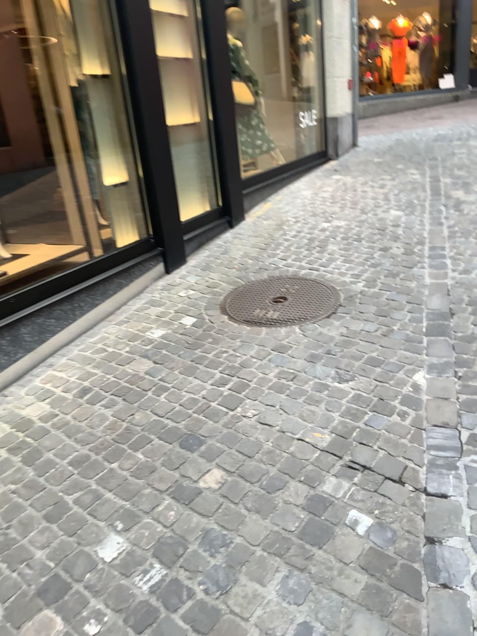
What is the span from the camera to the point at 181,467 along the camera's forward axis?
205 centimetres

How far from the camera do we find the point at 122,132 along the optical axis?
372cm

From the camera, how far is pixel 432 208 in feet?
15.2

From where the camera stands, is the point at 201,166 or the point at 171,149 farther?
the point at 201,166

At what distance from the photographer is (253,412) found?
2.31 metres

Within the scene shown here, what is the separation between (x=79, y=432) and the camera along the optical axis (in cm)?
232

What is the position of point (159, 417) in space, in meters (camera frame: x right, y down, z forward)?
(-0.35, 0.47, 2.36)

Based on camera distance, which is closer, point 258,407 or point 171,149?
point 258,407

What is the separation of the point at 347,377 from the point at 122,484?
1129 mm

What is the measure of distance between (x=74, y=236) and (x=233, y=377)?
2.07 meters

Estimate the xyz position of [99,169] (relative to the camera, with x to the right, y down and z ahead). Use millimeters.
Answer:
(-1028, -1058, 3928)

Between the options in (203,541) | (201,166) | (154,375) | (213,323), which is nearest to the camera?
(203,541)

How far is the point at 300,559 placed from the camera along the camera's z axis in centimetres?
162

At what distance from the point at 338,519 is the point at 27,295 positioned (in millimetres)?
1986

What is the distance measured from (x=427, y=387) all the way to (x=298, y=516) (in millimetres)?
934

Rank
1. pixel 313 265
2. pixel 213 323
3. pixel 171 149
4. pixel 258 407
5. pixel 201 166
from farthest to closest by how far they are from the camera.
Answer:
1. pixel 201 166
2. pixel 171 149
3. pixel 313 265
4. pixel 213 323
5. pixel 258 407

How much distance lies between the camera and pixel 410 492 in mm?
1821

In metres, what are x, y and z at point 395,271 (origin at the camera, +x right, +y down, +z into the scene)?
(1.07, -0.27, 3.57)

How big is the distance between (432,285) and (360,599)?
7.25ft

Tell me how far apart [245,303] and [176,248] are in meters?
0.83

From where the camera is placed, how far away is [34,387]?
107 inches

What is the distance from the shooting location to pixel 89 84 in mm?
3764

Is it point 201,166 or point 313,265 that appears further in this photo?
point 201,166
